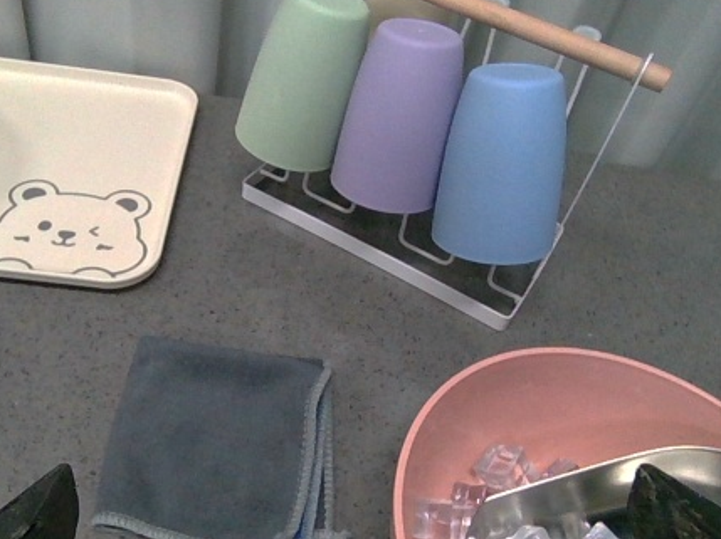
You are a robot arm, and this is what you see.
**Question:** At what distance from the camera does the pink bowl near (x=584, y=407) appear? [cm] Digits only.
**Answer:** 34.4

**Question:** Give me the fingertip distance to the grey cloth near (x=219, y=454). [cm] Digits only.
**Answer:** 27.5

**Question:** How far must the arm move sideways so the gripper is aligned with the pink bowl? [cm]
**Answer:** right 14.6

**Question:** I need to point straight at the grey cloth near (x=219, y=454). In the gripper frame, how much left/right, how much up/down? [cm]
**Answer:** left 4.5 / down 17.2

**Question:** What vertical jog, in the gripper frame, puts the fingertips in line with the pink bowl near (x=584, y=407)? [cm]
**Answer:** down 13.6

